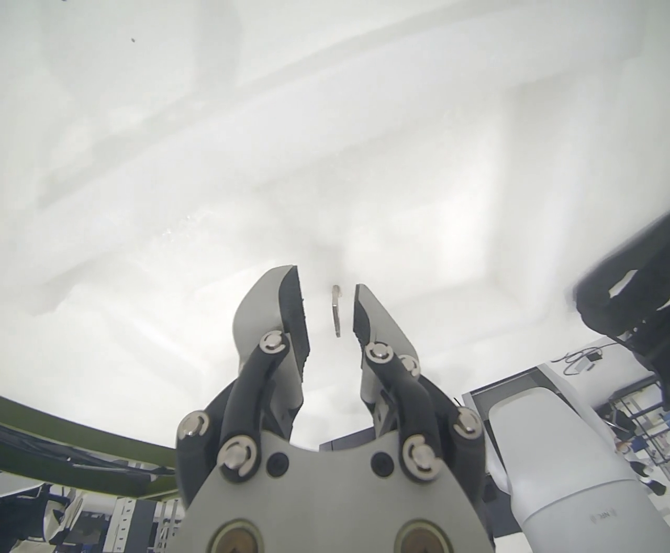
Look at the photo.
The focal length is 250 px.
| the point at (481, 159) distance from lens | 0.12 metres |
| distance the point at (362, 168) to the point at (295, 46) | 0.05 metres |
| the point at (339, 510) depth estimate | 0.05 metres |
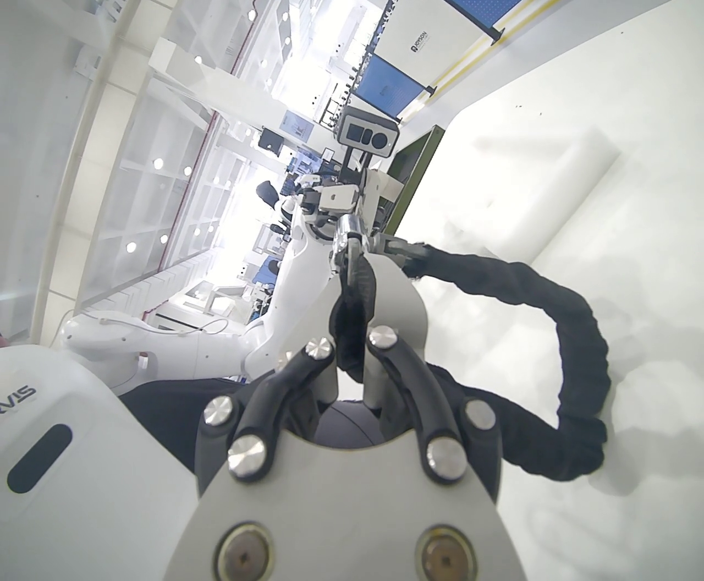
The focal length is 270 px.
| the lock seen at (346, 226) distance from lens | 0.14 metres |
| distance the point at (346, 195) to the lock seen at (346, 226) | 0.09 metres |
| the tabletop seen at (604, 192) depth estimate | 0.26 metres |
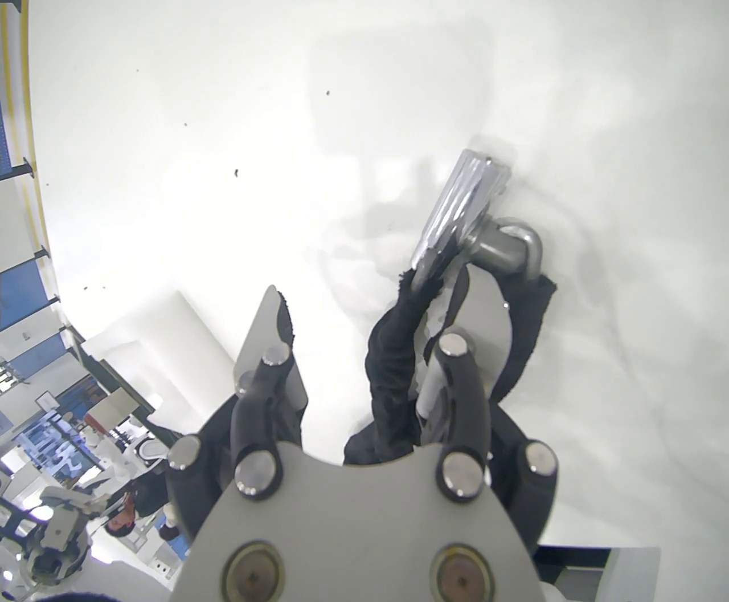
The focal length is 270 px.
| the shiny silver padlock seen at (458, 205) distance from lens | 0.10 metres |
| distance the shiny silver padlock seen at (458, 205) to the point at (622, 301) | 0.08 metres |
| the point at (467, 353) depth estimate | 0.08 metres |
